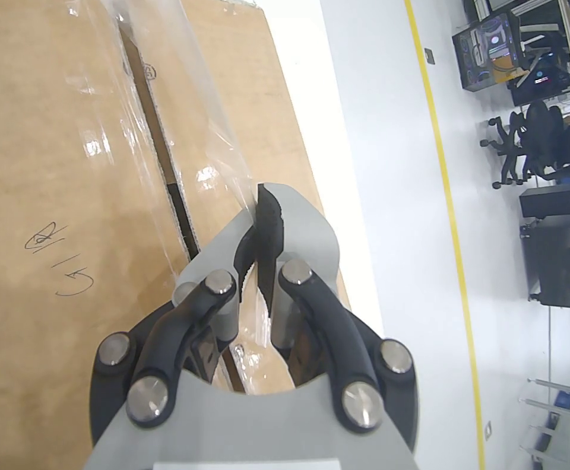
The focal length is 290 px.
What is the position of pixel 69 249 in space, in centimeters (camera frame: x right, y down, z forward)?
(-10.9, 0.8, 13.3)

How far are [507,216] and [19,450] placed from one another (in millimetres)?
3503

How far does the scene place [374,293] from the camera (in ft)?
1.747

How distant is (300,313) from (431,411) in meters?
2.242

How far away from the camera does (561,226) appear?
2.711 meters

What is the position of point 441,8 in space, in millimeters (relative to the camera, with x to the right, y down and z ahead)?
(1313, -1872, 2192)

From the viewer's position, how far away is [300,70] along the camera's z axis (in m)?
0.445

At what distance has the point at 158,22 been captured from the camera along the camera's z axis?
6.16 inches

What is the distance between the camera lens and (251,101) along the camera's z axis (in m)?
0.203

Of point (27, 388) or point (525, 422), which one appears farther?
point (525, 422)

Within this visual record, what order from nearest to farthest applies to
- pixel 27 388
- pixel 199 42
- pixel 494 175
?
pixel 27 388 → pixel 199 42 → pixel 494 175

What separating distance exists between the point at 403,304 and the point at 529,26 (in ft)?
8.205

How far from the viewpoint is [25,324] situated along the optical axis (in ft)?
0.402

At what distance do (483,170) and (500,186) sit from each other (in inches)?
11.80

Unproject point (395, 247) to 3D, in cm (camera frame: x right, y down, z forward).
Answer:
(60.5, 7.5, 165.0)

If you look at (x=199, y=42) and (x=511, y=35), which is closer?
(x=199, y=42)

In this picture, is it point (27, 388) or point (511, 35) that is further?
point (511, 35)

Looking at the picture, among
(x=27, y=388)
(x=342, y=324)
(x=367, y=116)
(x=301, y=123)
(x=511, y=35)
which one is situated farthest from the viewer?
(x=511, y=35)

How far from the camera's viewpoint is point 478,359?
2.261 m

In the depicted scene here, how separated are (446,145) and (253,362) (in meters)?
2.331

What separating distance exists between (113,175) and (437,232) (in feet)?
6.875

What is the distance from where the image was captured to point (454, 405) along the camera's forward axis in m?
2.029

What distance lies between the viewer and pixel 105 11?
13.9 centimetres
